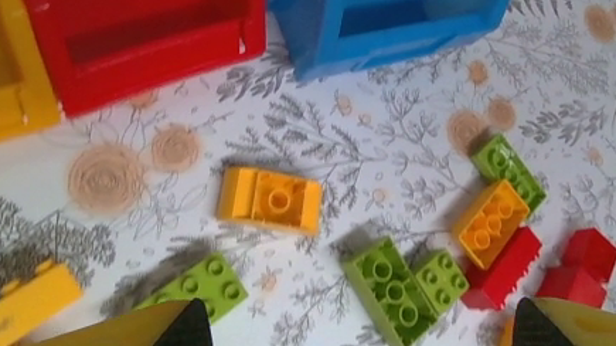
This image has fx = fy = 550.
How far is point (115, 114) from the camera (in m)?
0.32
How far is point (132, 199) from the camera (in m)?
0.31
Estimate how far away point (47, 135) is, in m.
0.30
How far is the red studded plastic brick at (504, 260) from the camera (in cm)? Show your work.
Real size ≈ 6.8 cm
Edge pixels: (472, 308), (527, 227)
Size in pixels = √((527 - 472)² + (308 - 227)²) = 98 px
Depth = focal length × real size / size in pixels = 550 × 6.8 / 98 = 38.2 cm
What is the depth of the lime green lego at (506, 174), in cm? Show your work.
Real size ≈ 6.5 cm
Edge pixels: (484, 145), (534, 210)
Size in pixels = √((534 - 484)² + (210 - 145)²) = 82 px
Depth = focal length × real size / size in pixels = 550 × 6.5 / 82 = 43.6 cm
